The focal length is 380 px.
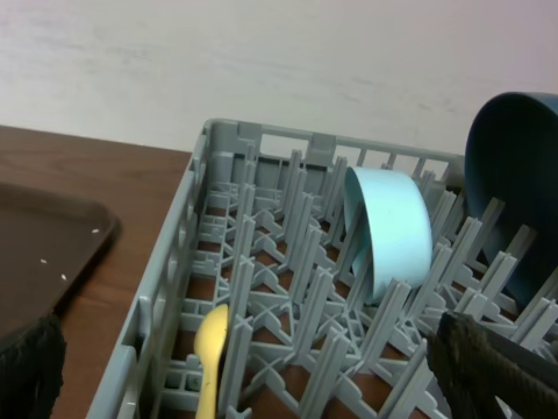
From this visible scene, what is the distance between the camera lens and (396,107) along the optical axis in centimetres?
59.7

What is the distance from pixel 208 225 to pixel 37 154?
0.299 m

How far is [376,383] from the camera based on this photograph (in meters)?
0.291

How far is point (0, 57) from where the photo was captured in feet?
1.674

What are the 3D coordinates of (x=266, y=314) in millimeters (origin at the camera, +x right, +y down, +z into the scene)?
(-10, 84, 304)

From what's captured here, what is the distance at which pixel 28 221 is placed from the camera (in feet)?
1.217

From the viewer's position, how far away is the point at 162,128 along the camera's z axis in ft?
1.909

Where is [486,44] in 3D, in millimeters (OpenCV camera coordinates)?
(294, -235, 564)

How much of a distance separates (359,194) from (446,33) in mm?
336

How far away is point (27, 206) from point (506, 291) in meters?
0.510

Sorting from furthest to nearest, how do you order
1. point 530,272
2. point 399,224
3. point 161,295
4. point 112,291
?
point 530,272
point 112,291
point 399,224
point 161,295

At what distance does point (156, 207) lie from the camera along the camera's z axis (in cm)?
45.0

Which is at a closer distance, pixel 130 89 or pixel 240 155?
pixel 240 155

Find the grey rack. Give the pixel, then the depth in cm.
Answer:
(221, 139), 46.3 cm

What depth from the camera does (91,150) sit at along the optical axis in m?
0.546

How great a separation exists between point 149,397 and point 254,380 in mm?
75

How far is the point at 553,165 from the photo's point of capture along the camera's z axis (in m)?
0.374

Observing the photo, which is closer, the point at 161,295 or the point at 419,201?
the point at 161,295
